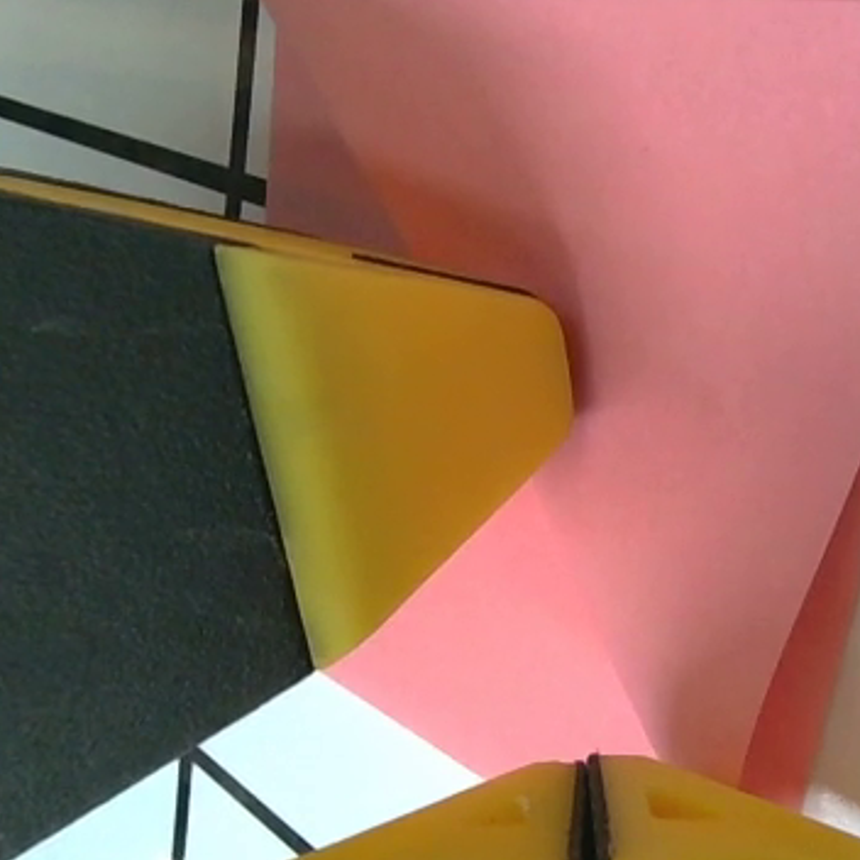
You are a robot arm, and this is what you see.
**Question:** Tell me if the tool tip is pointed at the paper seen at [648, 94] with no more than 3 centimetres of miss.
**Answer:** no

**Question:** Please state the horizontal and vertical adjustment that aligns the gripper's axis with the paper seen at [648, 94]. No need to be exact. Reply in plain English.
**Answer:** Go 1 centimetre right and 6 centimetres up.

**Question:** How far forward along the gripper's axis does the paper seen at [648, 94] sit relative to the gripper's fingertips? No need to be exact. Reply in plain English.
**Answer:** 4 centimetres forward.

